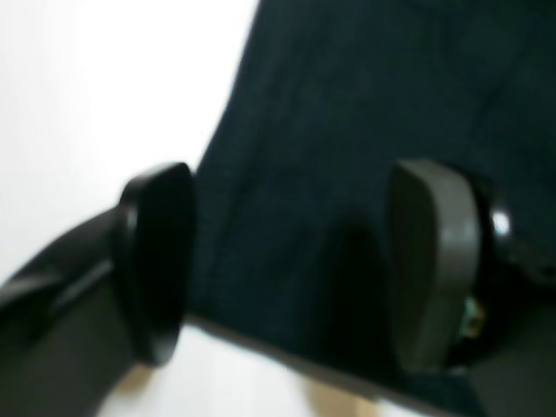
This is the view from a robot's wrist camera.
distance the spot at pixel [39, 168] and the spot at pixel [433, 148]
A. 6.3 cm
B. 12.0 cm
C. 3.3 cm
B.
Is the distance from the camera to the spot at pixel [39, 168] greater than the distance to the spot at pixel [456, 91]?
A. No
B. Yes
A.
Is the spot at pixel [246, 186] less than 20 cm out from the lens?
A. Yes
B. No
A.
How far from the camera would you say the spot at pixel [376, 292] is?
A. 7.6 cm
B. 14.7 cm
B.
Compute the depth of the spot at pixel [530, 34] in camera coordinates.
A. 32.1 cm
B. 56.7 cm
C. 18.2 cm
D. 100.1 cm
C.
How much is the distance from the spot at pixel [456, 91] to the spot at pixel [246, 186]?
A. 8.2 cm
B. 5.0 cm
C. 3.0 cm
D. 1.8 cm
A.
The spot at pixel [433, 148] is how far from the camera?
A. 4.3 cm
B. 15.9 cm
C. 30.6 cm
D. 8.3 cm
B.
